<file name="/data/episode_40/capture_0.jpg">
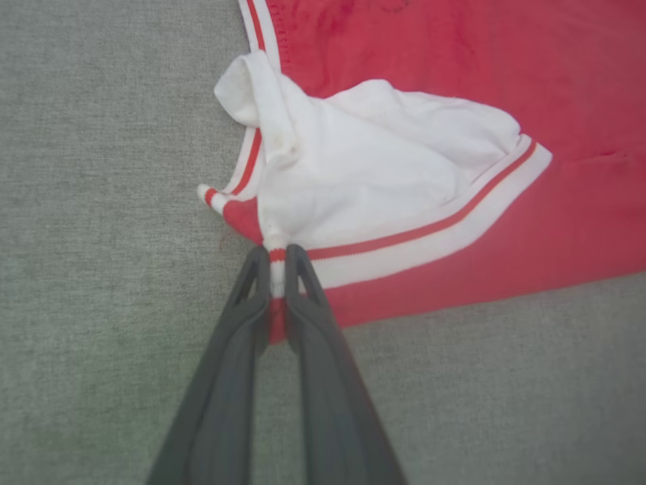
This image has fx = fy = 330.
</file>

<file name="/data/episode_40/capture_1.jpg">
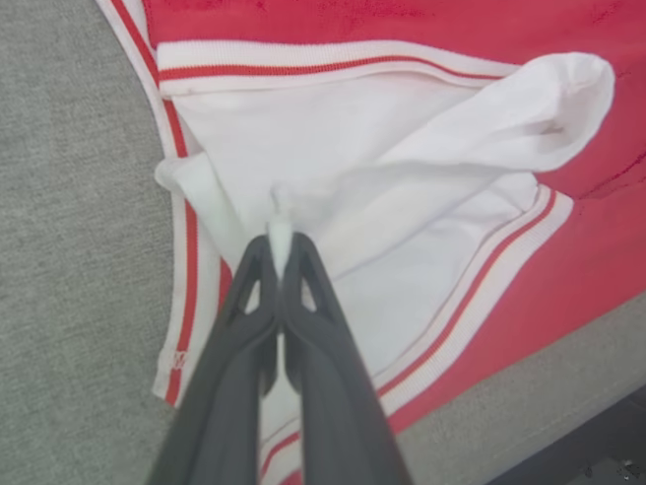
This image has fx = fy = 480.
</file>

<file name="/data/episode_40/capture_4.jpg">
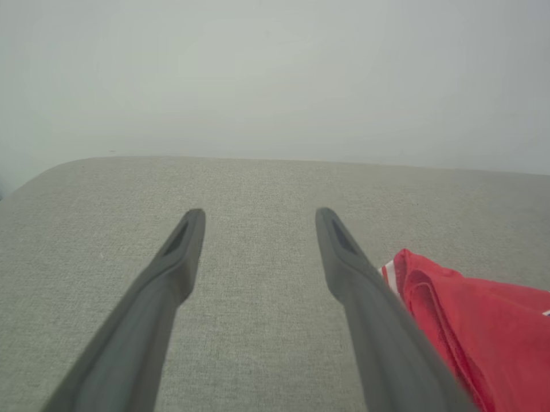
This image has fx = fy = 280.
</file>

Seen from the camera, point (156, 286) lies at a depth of 72 mm.
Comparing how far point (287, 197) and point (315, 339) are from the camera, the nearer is point (315, 339).
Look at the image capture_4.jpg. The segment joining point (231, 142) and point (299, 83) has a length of 193 mm.
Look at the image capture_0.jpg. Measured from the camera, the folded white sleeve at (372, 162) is 140 mm away.
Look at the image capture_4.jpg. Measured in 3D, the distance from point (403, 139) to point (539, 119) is 324 mm.
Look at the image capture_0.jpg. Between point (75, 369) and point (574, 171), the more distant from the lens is point (574, 171).
